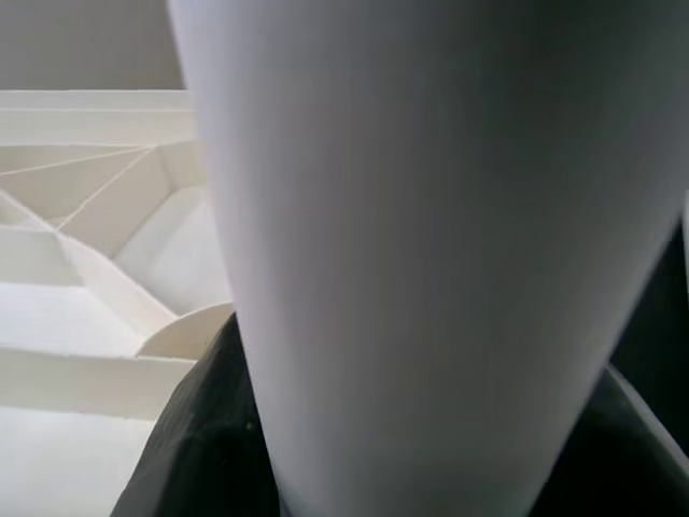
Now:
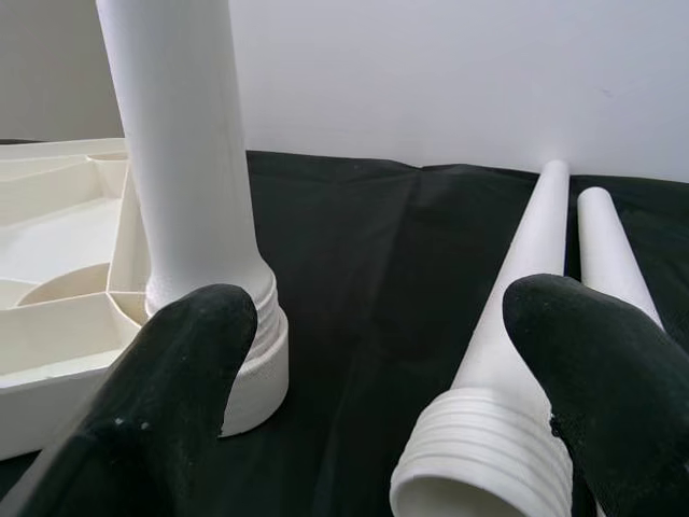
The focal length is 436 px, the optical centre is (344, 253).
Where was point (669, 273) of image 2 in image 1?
out of view
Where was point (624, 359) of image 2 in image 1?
on the gripper
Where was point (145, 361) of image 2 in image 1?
on the gripper
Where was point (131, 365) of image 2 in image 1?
on the gripper
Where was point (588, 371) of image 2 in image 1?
on the gripper
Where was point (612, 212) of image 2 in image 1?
out of view
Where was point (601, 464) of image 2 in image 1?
on the gripper
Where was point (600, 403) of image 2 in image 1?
on the gripper
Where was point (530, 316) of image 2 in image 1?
on the gripper
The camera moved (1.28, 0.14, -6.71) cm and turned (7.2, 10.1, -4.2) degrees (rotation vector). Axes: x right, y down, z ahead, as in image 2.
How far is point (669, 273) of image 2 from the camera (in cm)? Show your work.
In image 1: out of view, so can't triangulate
Depth ≈ 28.6 cm
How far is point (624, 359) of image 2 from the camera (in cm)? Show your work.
In image 1: it moves with the camera, so can't triangulate
Depth ≈ 6.5 cm
